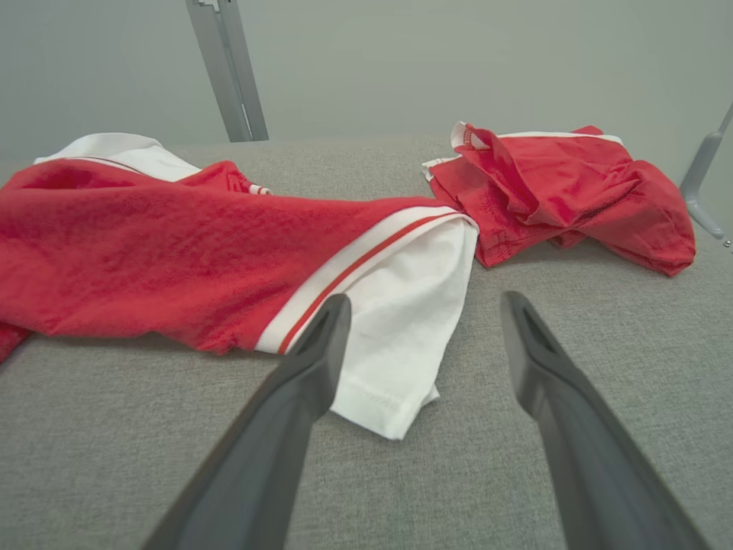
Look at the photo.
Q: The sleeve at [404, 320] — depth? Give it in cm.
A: 19.2 cm.
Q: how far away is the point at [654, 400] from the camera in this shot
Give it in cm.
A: 17.8 cm.
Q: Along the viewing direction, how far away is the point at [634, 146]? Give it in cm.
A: 75.6 cm.
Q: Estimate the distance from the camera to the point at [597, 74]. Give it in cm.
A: 64.9 cm.
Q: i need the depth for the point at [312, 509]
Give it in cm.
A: 16.0 cm.
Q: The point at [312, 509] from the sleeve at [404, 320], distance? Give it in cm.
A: 9.2 cm.
